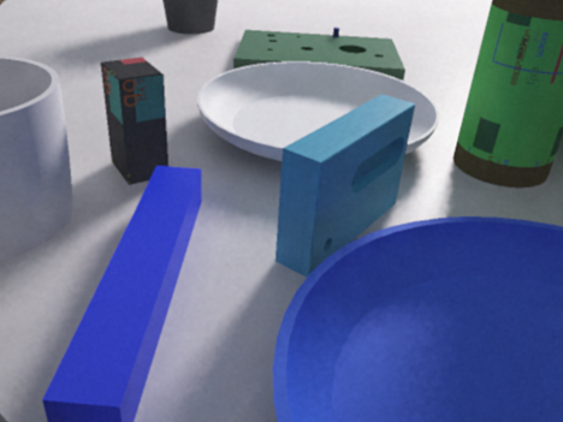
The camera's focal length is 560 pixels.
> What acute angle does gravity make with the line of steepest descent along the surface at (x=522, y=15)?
~1 degree
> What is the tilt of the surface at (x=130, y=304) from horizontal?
~0 degrees
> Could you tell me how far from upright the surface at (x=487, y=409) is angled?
~90 degrees
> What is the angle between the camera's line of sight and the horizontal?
~32 degrees
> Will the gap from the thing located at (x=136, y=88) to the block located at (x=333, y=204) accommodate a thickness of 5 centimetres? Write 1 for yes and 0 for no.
1
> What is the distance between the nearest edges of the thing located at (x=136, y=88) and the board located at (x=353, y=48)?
~19 centimetres
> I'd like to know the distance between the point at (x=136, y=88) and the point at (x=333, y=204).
~13 centimetres
